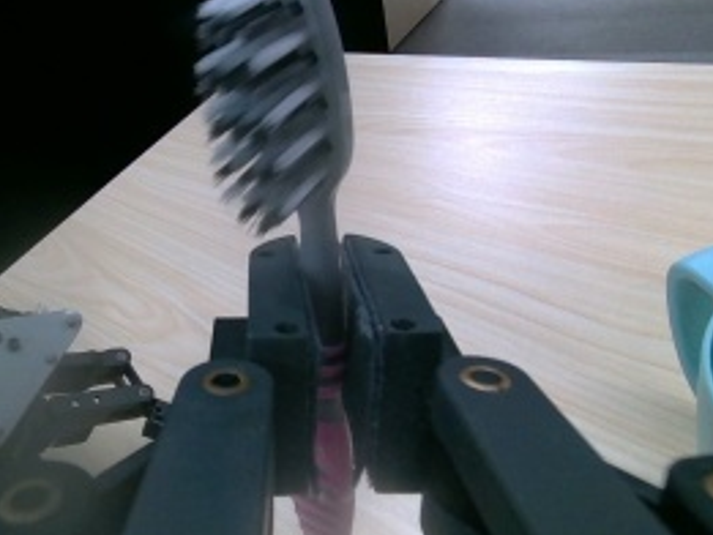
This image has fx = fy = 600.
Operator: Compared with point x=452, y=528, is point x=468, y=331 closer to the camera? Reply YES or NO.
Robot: NO
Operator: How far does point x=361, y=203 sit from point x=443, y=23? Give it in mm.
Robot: 1810 millimetres
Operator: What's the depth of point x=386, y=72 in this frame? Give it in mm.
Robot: 560 millimetres
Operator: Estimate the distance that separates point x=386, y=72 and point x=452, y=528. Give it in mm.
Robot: 530 millimetres
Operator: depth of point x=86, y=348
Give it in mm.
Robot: 406 millimetres
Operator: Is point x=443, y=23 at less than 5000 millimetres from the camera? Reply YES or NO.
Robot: YES
